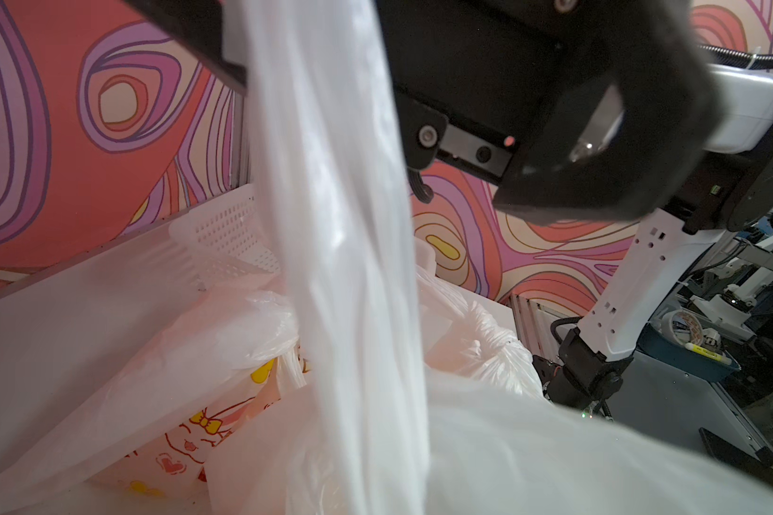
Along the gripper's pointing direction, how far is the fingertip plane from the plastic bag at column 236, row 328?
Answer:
Approximately 14.5cm
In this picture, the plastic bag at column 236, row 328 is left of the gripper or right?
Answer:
Left
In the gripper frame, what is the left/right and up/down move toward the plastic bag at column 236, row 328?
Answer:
Left: 13.7cm, then down: 5.9cm
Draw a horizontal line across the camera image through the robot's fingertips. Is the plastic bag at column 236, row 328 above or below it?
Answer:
Above
